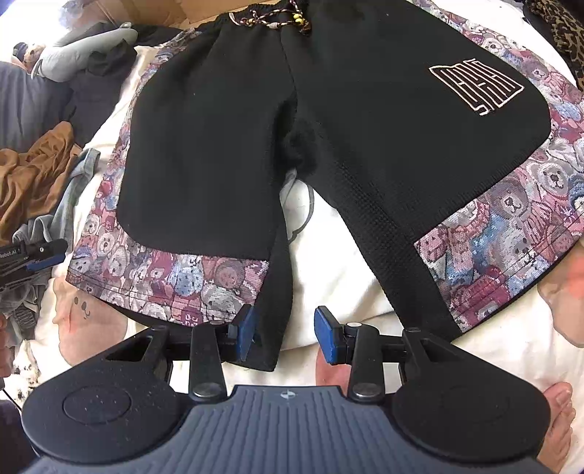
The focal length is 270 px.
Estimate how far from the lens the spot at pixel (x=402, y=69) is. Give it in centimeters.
21.0 centimeters or so.
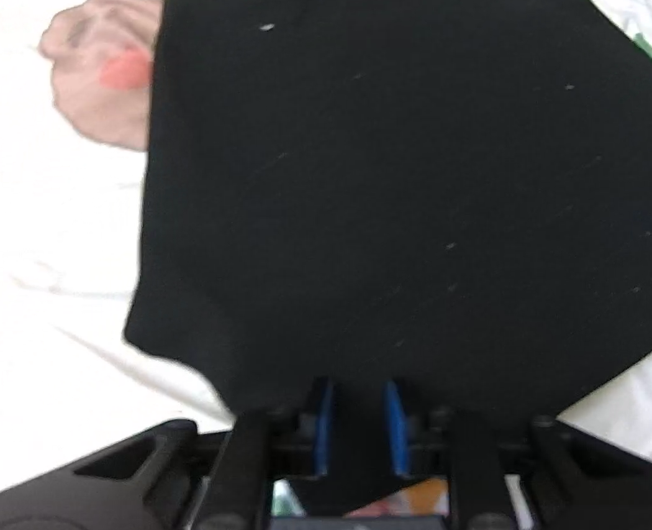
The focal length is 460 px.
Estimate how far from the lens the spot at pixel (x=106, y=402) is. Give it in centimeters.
17.0 centimeters or so.
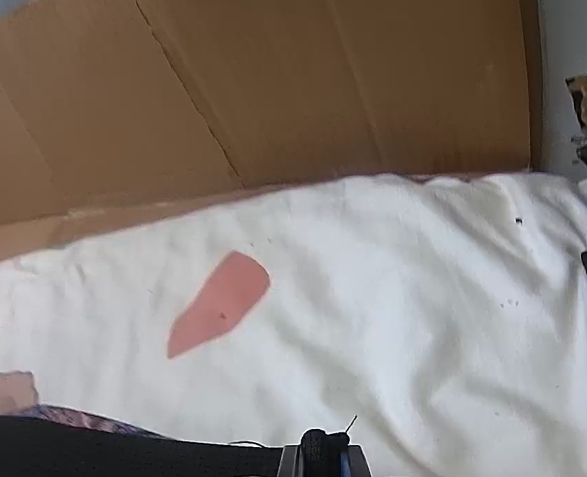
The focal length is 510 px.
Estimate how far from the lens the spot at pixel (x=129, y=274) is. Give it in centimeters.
37.4 centimeters or so.
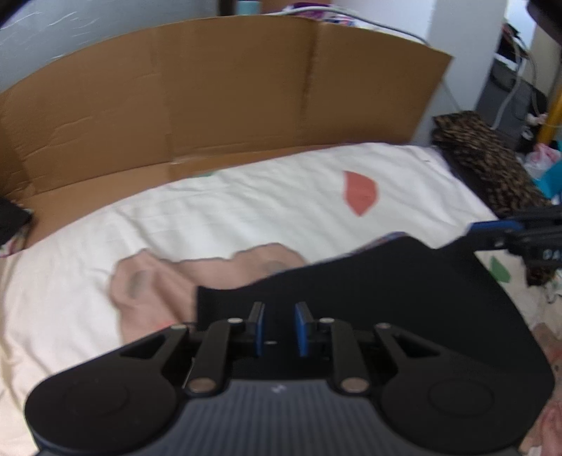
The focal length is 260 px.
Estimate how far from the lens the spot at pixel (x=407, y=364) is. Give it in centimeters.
6.2 centimeters or so.
